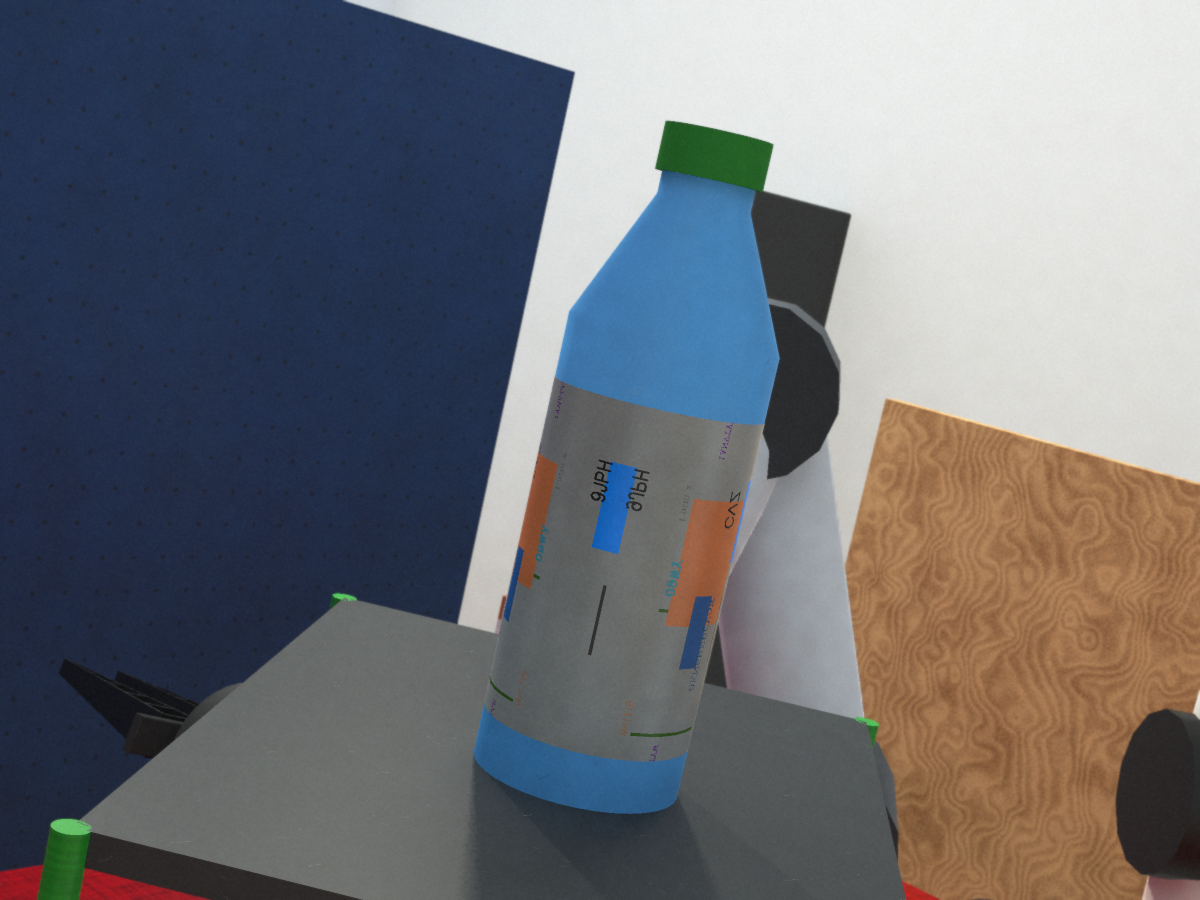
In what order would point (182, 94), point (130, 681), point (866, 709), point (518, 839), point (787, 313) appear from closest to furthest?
1. point (518, 839)
2. point (787, 313)
3. point (130, 681)
4. point (182, 94)
5. point (866, 709)

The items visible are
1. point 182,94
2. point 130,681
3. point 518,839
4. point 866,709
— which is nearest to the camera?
point 518,839

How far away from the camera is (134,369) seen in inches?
52.91

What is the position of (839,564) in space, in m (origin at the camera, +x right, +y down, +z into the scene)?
(0.118, 0.056, 0.859)

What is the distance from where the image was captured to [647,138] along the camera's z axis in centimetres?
424.2

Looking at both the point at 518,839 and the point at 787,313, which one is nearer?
the point at 518,839

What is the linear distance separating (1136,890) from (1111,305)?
2.427 meters

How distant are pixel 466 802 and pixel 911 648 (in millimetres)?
1187

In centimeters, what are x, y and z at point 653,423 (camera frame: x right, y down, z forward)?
(1.4, -0.7, 45.3)

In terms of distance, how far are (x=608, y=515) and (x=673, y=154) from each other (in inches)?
3.82

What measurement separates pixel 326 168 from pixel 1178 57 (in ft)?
8.767

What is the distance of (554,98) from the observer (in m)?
1.602

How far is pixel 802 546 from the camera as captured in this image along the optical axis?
0.843m

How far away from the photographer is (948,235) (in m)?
3.867

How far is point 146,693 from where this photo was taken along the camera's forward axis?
3.038 feet

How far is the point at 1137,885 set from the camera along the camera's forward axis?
1445 millimetres

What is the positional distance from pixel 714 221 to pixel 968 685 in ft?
3.822

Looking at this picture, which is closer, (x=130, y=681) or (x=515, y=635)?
(x=515, y=635)

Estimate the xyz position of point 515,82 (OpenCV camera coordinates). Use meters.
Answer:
(-0.075, -0.328, 1.561)

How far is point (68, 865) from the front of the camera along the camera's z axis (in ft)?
1.249

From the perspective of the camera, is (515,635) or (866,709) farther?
(866,709)

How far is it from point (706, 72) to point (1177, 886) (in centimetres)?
337.3

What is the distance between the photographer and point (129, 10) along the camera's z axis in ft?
4.148
